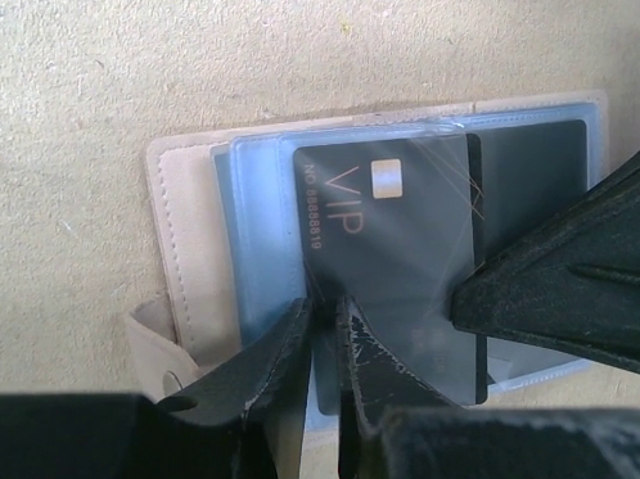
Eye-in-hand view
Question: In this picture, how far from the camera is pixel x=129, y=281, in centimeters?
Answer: about 14.1 cm

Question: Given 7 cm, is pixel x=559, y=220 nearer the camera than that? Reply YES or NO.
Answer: NO

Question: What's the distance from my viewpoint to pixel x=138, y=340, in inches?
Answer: about 5.6 in

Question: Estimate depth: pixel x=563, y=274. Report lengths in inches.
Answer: about 5.3 in

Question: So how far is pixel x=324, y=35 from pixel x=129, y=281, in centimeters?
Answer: about 8.8 cm

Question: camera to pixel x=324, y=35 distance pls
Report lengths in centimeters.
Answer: about 14.2 cm

